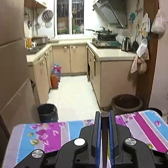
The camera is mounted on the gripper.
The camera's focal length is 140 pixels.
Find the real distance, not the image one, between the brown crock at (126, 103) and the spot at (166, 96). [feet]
about 1.8 ft
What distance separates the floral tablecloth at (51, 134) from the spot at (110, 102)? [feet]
about 4.5 ft
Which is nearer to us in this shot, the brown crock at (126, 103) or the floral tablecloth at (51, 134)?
the floral tablecloth
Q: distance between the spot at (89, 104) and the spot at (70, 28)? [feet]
about 6.9 ft
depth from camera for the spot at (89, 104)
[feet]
about 6.9 ft
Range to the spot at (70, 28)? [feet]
about 10.7 ft
